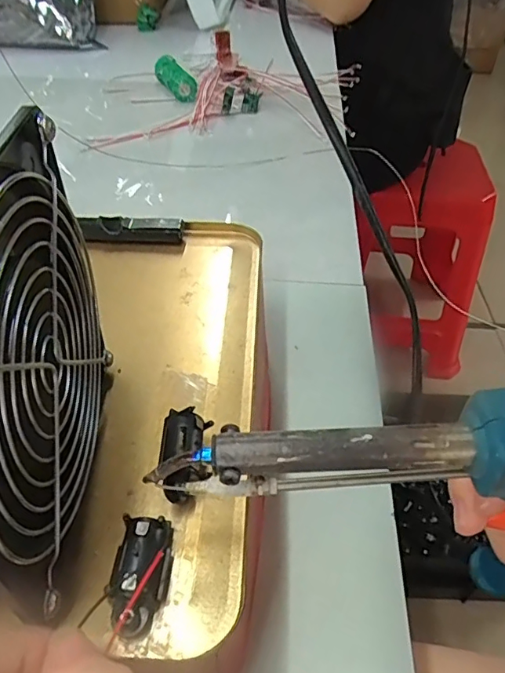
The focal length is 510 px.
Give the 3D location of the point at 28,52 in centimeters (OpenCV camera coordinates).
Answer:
(-32.8, -41.6, 75.1)

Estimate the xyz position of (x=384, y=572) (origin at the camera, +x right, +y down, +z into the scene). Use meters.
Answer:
(0.059, 0.105, 0.228)

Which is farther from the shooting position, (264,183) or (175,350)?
(264,183)

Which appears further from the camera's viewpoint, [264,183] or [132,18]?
[132,18]

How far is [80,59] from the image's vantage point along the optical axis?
0.76 meters

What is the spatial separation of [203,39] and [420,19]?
34.5 centimetres

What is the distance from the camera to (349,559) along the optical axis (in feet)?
0.76

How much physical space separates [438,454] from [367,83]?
38.22 inches

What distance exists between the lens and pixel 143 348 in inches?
9.92

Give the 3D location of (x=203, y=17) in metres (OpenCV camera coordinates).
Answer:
(-0.077, -0.503, 0.811)

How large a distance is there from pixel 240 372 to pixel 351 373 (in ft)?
0.38

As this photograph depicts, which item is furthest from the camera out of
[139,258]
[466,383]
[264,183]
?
[466,383]

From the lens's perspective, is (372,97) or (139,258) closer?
(139,258)

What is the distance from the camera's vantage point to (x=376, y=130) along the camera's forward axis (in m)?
1.06

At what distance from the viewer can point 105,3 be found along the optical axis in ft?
2.75

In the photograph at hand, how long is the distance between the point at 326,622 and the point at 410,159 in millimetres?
1079

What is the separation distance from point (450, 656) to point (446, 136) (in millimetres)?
945

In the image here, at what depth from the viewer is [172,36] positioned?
2.763 ft

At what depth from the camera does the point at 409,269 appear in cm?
152.9

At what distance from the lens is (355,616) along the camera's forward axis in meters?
0.22

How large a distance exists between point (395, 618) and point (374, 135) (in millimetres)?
1030

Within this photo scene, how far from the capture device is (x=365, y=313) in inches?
14.33

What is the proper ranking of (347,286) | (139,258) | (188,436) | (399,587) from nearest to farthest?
(188,436) < (399,587) < (139,258) < (347,286)
